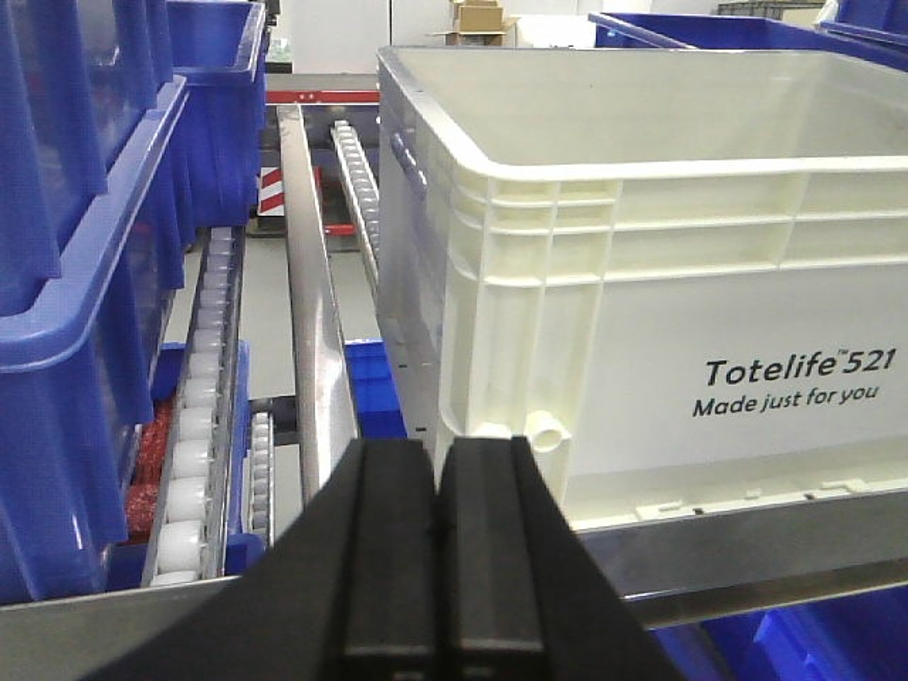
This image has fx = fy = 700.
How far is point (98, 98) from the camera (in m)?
0.403
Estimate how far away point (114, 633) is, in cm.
33.6
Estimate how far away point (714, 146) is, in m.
0.594
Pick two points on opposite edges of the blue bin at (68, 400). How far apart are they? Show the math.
Real size ~ 27.7 cm
Opposite edges: (24, 598), (126, 141)
Size in the image = sqrt((126 - 24)**2 + (598 - 141)**2) = 468 px
